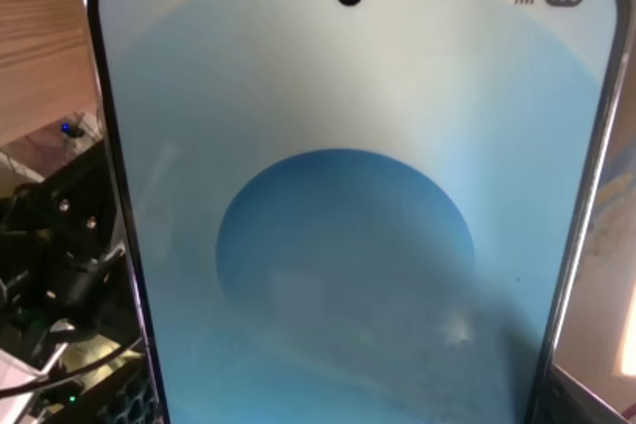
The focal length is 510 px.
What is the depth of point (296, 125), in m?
0.069
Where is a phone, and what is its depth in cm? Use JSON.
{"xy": [357, 89], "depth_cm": 6.6}
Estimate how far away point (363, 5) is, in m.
0.062
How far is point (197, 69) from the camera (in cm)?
6.6
